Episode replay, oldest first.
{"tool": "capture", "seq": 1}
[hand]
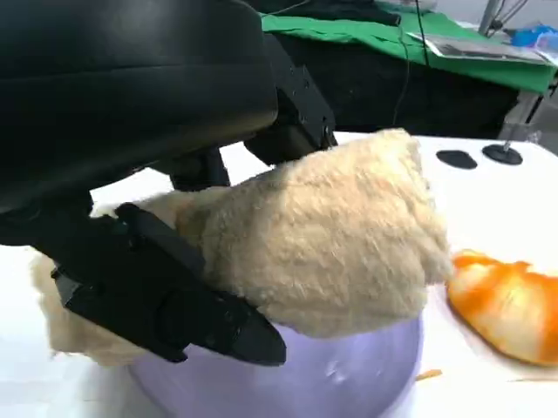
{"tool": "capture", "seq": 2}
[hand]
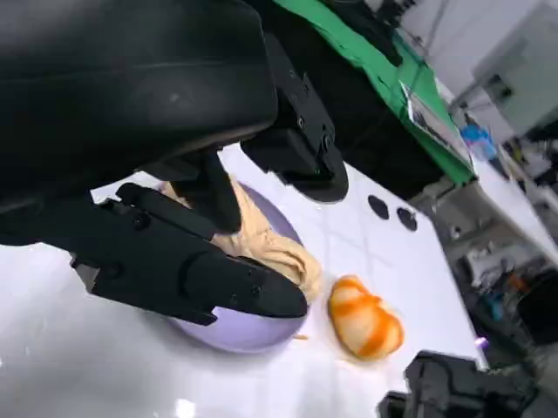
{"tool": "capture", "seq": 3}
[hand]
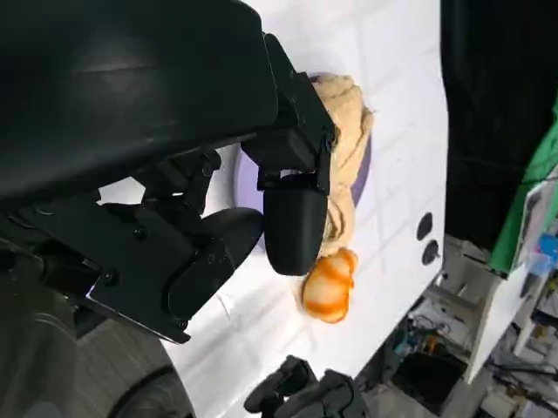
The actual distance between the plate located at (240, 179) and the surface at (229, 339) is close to 19.5 cm.
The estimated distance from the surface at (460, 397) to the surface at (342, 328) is 177.4 cm.
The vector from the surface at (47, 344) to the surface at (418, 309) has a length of 202.8 cm.
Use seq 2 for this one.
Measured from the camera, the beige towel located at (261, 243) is 32.4 cm away.
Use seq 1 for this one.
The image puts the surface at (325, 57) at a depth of 71.2 cm.
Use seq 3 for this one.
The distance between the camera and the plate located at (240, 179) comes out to 30.5 cm.
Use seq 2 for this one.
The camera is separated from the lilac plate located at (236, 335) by 30.8 cm.
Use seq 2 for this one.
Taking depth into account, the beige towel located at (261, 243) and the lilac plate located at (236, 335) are 8.6 cm apart.
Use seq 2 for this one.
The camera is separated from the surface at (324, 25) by 81.0 cm.
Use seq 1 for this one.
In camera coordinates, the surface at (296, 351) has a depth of 21.8 cm.
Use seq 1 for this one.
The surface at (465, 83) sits 72.2 cm from the camera.
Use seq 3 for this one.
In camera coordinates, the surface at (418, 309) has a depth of 205.2 cm.
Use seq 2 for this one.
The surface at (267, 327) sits 33.2 cm from the camera.
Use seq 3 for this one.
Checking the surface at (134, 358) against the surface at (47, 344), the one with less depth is the surface at (47, 344).
